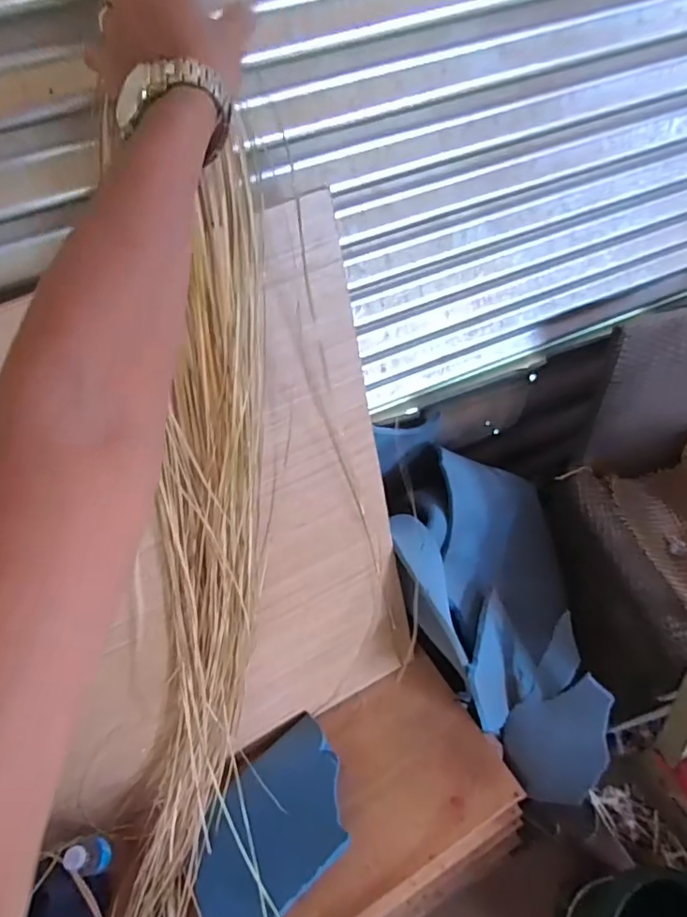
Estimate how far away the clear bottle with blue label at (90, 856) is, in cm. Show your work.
Endpoints: (62, 856), (112, 856)
Real span ≈ 8.5 cm
Span in pixels = 112 - 62 = 50 px
Focal length ≈ 520 px
Distance = focal length × real span / span in pixels = 520 × 8.5 / 50 = 88.4 cm
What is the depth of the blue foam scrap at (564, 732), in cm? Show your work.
Endpoints: (579, 679), (578, 806)
Real span ≈ 23.7 cm
Span in pixels = √((579 - 578)² + (806 - 679)²) = 127 px
Distance = focal length × real span / span in pixels = 520 × 23.7 / 127 = 97.0 cm
